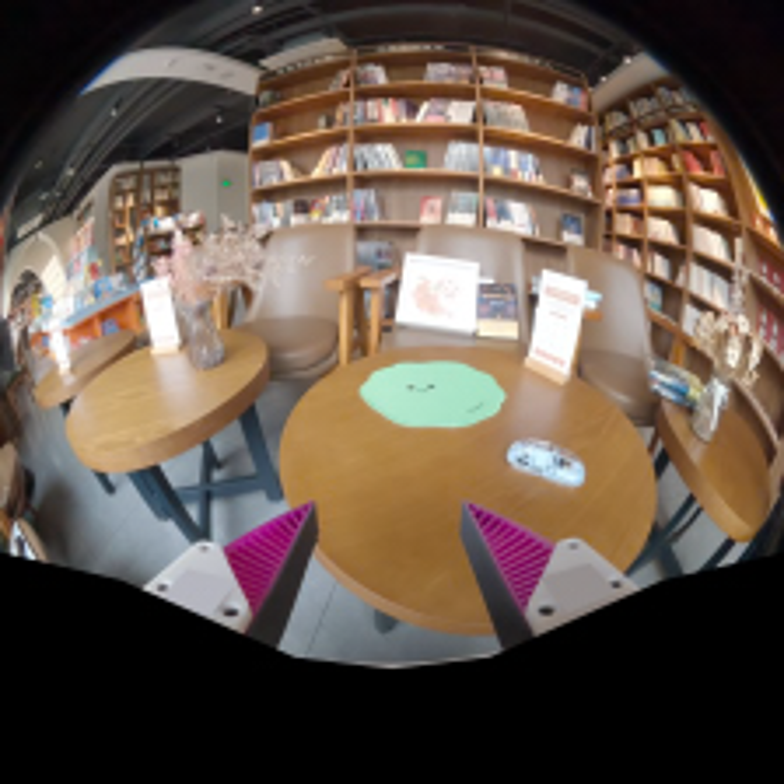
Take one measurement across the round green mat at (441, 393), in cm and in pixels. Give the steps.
Physical size ≈ 25.4 cm
Endpoints: (362, 393), (505, 393)
Apparent size = 505 - 362 = 143 px
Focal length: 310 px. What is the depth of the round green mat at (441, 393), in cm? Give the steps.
Distance from the camera = focal length × physical size / apparent size = 310 × 25.4 / 143 = 55.1 cm
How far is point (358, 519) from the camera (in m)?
0.300
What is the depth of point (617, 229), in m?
2.452
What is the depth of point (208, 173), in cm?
434.5
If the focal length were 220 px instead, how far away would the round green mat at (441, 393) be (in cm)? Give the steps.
Distance from the camera = focal length × physical size / apparent size = 220 × 25.4 / 143 = 39.1 cm
